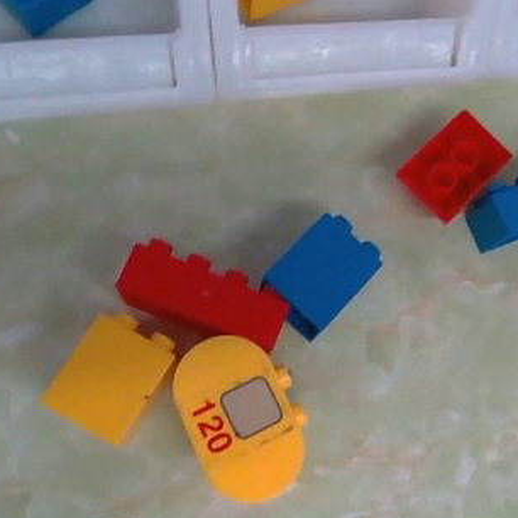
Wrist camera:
**If the blue brick at <510, 214> were picked up and set down at the blue block at <329, 264>, which way would it have moved across the image: left or right?**
left

**Quick check: is the blue block at <329, 264> more than 0.093m wide? Answer yes or no.**
no

